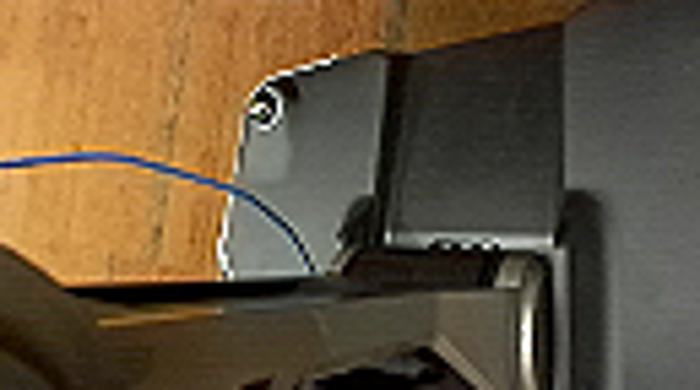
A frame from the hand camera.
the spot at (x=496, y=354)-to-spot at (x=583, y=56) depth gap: 116 mm
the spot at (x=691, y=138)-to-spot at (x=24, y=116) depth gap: 1355 mm
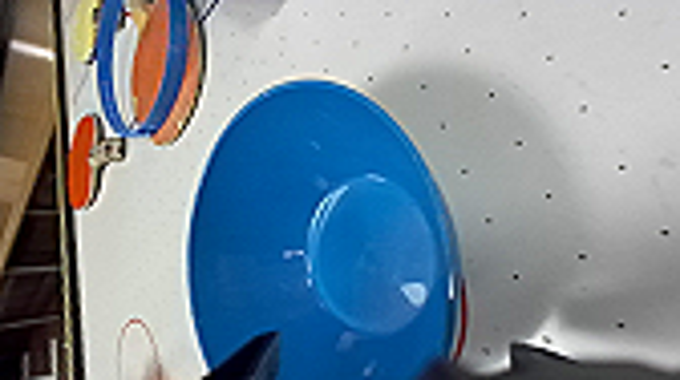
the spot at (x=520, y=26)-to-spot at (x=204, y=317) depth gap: 46 mm
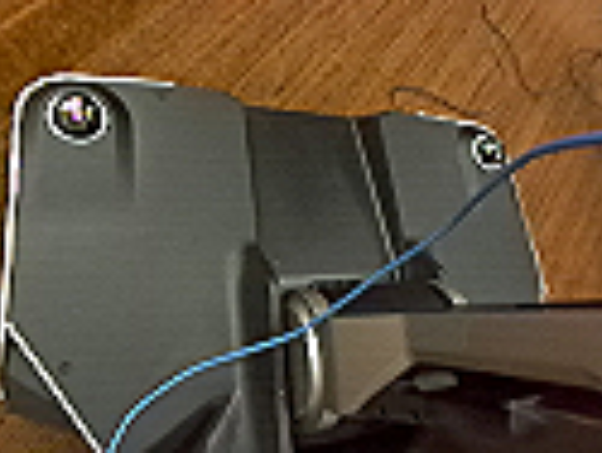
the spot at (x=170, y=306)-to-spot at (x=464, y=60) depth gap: 690 mm
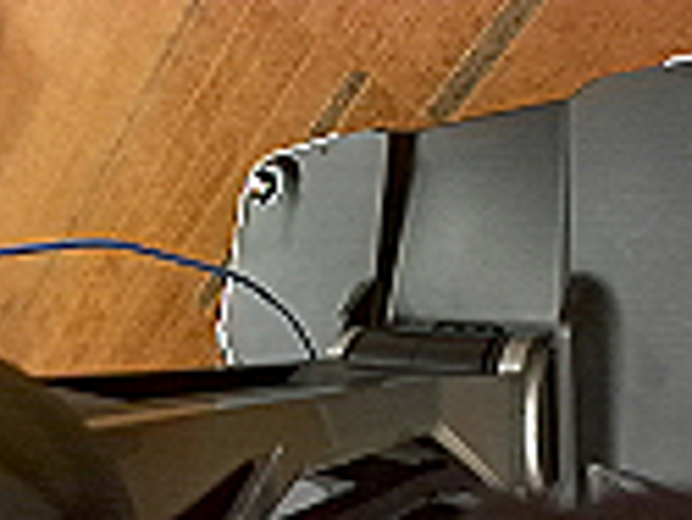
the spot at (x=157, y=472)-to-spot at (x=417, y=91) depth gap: 716 mm
